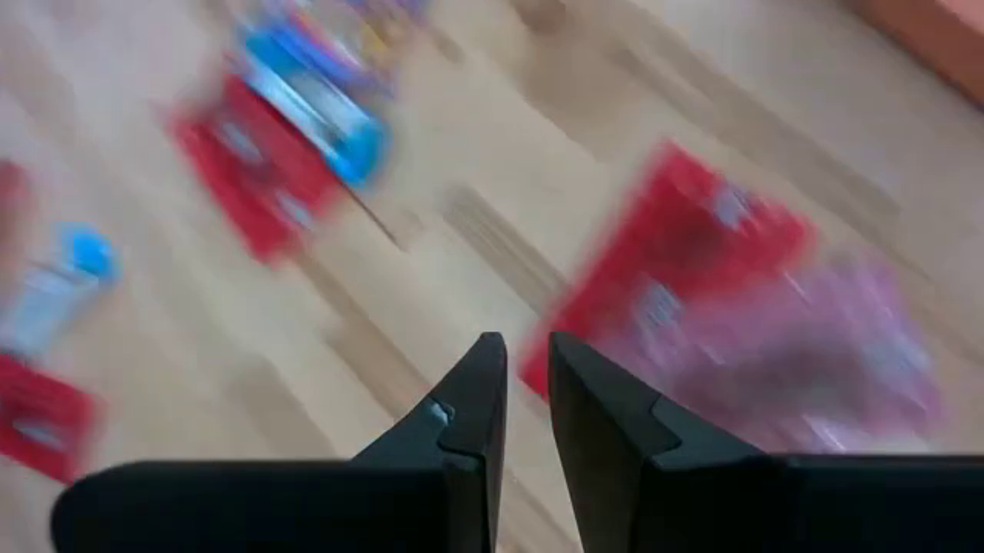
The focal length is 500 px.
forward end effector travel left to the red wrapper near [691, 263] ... 82 millimeters.
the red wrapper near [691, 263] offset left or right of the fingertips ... 65 millimeters right.
